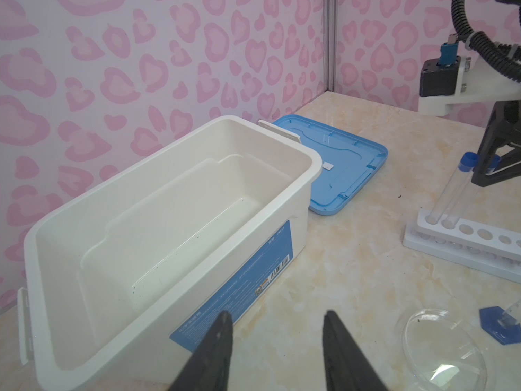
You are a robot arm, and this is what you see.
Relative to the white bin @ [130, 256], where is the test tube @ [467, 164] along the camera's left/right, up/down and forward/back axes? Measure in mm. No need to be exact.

Right by 470 millimeters, then up by 133 millimeters, then back by 115 millimeters

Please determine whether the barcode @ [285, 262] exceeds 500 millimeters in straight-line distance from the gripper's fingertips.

No

